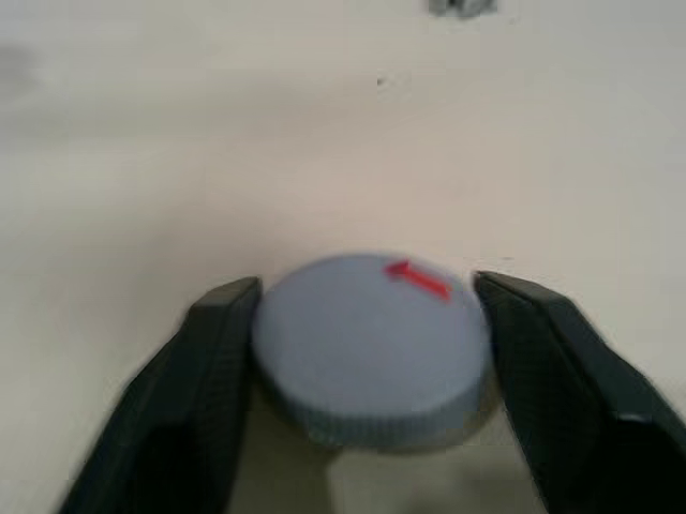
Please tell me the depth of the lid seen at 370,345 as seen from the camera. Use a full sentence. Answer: From the viewpoint of this photo, the lid seen at 370,345 is 7.9 centimetres away.
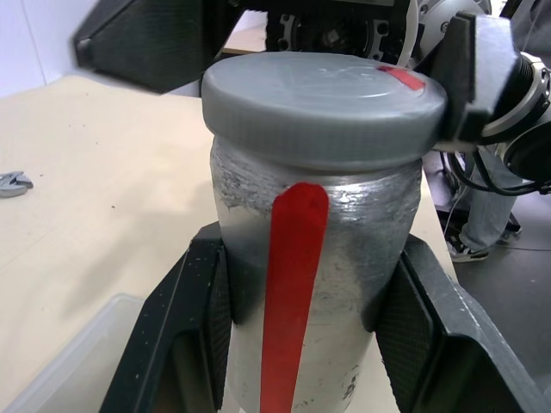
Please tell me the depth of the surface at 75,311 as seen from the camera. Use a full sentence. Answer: From the viewpoint of this photo, the surface at 75,311 is 25.0 centimetres away.
